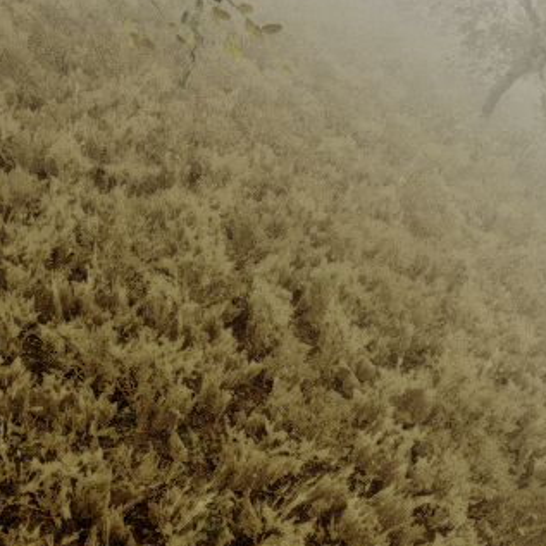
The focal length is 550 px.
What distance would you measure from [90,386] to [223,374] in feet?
3.12

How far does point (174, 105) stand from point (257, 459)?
218 inches

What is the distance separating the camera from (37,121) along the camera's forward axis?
19.5ft

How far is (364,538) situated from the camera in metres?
3.49

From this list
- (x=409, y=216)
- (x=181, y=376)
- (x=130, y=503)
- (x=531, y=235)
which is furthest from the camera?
(x=531, y=235)

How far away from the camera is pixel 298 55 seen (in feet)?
43.8

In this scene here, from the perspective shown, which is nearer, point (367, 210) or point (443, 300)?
point (443, 300)

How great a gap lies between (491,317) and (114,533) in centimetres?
471

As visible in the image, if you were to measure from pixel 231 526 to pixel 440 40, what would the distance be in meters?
22.6

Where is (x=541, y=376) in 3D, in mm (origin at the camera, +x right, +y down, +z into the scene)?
(3012, 1192, 6144)

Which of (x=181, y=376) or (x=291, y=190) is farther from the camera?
(x=291, y=190)

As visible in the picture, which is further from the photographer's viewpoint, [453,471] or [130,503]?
[453,471]

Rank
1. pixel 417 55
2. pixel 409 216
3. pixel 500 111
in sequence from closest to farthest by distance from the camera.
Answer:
pixel 409 216, pixel 500 111, pixel 417 55

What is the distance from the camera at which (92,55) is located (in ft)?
26.0

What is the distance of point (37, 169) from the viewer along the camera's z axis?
586cm

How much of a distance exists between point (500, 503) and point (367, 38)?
1610cm

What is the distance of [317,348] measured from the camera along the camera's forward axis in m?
5.26

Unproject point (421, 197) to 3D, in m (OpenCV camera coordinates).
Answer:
(2.11, -1.02, 8.16)

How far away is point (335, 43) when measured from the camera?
15258mm

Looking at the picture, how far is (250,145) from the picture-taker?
815cm

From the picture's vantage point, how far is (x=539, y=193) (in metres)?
11.3

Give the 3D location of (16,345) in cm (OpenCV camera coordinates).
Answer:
(-180, 52, 379)

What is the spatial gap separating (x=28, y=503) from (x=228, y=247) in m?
3.26
